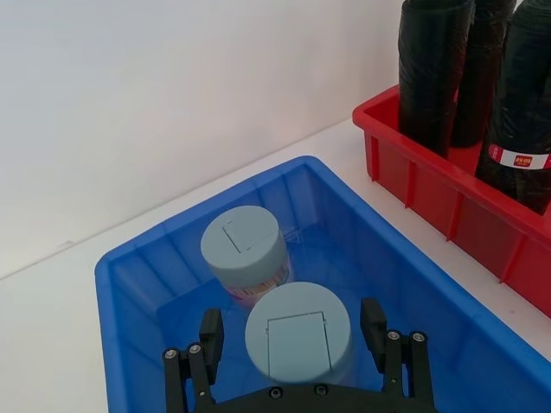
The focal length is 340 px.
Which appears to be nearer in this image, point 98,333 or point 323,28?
point 98,333

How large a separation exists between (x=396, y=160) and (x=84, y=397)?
0.291m

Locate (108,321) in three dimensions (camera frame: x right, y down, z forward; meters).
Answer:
(-0.090, 0.062, 0.183)

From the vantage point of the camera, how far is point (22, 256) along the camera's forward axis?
0.334 metres

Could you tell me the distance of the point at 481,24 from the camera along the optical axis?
0.251 metres

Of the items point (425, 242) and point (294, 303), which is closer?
point (294, 303)

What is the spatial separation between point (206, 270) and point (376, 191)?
0.554 ft

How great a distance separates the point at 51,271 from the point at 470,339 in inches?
13.87

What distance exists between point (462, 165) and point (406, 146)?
4.19 inches

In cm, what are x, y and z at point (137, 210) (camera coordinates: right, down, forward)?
(-14.7, 0.4, 36.1)

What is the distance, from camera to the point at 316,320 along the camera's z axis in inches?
5.84

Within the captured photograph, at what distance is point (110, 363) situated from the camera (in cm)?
16.7

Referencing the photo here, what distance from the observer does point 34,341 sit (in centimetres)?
27.8

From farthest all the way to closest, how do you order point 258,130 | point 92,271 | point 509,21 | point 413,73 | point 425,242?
point 258,130 → point 92,271 → point 425,242 → point 413,73 → point 509,21

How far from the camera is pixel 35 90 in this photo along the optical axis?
0.261 metres

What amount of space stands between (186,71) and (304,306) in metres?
0.242

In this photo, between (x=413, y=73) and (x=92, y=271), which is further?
(x=92, y=271)

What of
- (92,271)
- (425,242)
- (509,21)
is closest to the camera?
(509,21)

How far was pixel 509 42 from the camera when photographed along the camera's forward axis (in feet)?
0.506

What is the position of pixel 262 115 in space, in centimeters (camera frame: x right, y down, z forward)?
(-1.4, -9.8, 36.4)

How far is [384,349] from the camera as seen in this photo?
0.500 ft

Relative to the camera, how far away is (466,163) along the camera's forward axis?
0.317 m

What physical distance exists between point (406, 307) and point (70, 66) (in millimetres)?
300
